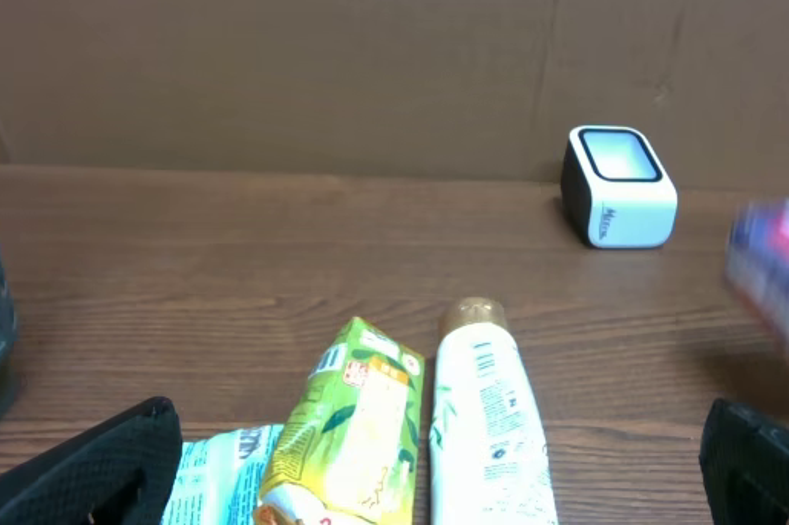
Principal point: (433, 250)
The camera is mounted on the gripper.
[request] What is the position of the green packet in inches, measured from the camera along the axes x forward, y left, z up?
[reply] (8.7, 1.6, -4.0)
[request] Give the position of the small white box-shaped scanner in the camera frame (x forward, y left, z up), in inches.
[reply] (18.9, -7.0, 2.5)
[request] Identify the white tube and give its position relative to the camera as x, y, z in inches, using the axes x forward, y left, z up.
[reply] (9.3, -1.1, -4.0)
